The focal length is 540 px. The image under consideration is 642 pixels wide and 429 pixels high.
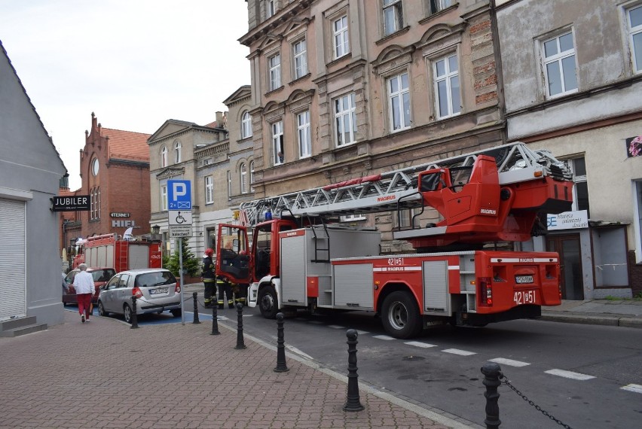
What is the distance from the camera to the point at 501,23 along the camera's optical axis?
16.7 meters

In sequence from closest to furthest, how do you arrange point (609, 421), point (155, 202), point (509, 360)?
1. point (609, 421)
2. point (509, 360)
3. point (155, 202)

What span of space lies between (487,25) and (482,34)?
1.02 ft

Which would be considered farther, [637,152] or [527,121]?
[527,121]

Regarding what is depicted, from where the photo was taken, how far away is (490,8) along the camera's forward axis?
55.4ft

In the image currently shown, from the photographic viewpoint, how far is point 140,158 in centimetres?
4750

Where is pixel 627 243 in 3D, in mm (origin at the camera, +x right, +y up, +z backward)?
(7849, -743, -13828)

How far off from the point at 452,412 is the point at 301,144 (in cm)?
2032

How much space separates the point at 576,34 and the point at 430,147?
566 cm

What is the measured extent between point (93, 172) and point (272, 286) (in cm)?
3975

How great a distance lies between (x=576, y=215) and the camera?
1466cm

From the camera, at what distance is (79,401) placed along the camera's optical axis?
6445mm

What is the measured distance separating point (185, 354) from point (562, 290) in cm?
1096

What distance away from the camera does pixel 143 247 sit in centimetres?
2691

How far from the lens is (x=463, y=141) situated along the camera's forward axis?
1759cm

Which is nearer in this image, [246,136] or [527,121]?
[527,121]

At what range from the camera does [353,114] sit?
22047 mm

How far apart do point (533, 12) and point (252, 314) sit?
12.1 m

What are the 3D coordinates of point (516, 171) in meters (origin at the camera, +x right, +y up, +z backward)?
(3.38, 0.74, -9.32)

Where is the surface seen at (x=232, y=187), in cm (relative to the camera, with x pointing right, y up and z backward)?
(-546, 169, -3325)

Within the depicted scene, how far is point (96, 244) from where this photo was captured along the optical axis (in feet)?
94.3

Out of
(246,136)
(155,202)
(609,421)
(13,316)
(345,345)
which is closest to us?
(609,421)

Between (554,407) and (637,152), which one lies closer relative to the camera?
(554,407)
